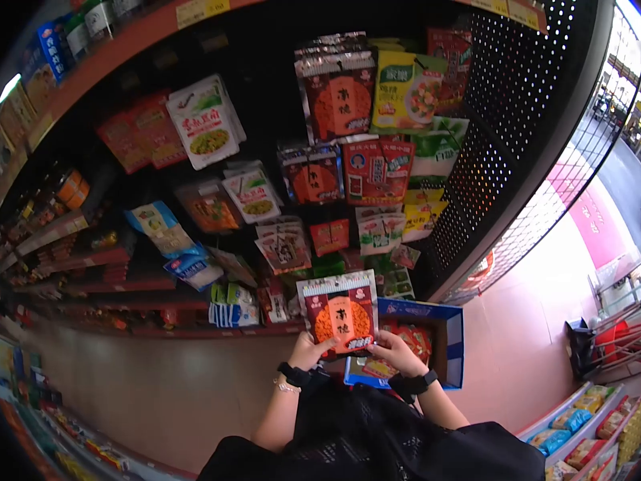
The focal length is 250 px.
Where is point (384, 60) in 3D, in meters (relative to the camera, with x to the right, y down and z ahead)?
(0.097, -0.286, 0.304)

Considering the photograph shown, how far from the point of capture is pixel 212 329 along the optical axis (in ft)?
4.01

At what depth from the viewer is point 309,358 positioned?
409mm

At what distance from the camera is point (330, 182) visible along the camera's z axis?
1.929 ft

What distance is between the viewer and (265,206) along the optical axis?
1.962 feet

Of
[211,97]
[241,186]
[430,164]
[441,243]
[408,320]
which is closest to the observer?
[211,97]

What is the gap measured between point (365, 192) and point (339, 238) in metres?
0.21

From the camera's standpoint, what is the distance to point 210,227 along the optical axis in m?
0.64

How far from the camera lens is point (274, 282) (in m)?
1.22

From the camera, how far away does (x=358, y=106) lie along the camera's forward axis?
0.38 metres

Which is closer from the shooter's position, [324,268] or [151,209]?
[151,209]

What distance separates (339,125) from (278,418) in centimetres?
53.3

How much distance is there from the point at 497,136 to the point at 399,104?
12.87 inches

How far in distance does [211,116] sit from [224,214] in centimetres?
28.4

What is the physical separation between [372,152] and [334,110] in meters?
0.16

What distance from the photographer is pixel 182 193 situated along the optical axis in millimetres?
548

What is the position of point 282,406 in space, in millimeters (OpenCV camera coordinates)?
(-71, 293, 361)

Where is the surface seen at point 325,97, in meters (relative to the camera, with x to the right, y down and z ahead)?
(0.005, -0.231, 0.351)

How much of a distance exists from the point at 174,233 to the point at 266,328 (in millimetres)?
758

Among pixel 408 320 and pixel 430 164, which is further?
pixel 408 320

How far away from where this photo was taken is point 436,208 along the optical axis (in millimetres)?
708

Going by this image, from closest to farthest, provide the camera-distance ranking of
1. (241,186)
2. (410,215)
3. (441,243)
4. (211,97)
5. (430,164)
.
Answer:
(211,97)
(241,186)
(430,164)
(410,215)
(441,243)
